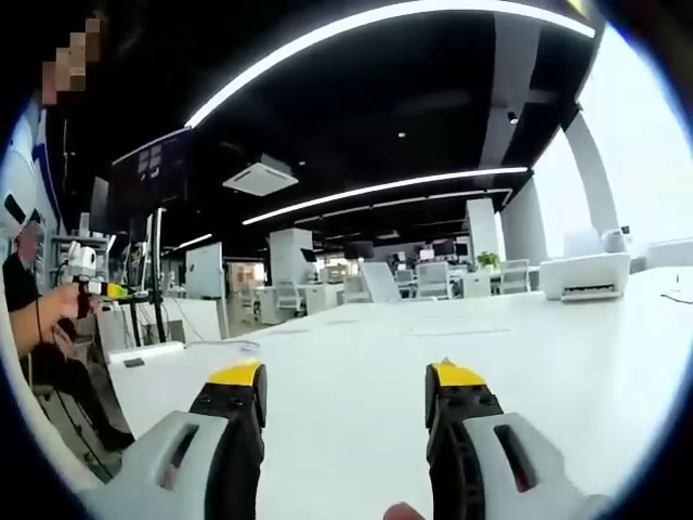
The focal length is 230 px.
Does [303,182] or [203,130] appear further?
[303,182]

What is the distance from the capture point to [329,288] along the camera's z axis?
3846 millimetres

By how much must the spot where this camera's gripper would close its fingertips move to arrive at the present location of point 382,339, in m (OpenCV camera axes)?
(0.079, 0.130, 0.403)

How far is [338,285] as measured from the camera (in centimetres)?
413.2

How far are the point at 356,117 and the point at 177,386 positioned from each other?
9.270 ft

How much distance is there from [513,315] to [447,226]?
199.42 inches

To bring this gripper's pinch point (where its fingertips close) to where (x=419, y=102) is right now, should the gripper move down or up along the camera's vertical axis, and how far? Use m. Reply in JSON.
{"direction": "up", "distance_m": 1.862}

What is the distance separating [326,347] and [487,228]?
5.493 meters

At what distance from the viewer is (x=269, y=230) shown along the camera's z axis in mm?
5009

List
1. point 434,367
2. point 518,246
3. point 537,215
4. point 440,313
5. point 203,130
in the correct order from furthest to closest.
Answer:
1. point 518,246
2. point 537,215
3. point 203,130
4. point 440,313
5. point 434,367

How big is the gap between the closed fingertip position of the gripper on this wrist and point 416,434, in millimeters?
133

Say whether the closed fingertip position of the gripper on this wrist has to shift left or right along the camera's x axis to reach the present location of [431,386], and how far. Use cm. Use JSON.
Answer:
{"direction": "right", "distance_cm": 2.8}

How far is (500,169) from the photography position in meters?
3.142

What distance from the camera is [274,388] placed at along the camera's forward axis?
29.4 centimetres

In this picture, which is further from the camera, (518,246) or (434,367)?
(518,246)

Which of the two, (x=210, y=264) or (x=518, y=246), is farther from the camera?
(x=518, y=246)

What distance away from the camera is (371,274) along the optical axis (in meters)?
1.590

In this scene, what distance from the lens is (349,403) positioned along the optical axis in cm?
24.9

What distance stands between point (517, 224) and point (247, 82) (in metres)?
5.621

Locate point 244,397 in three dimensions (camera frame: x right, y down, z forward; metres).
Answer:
(-0.040, 0.053, 0.073)

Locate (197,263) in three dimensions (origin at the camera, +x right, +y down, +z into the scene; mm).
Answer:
(-1816, 3, 2381)

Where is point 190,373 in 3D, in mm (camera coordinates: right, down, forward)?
(-286, 202, 312)

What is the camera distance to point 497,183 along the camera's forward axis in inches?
159.09

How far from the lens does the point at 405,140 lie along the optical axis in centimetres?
279.2

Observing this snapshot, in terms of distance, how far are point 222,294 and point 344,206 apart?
3307mm

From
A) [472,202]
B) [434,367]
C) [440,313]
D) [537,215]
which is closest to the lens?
[434,367]

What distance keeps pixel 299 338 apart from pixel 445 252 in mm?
5129
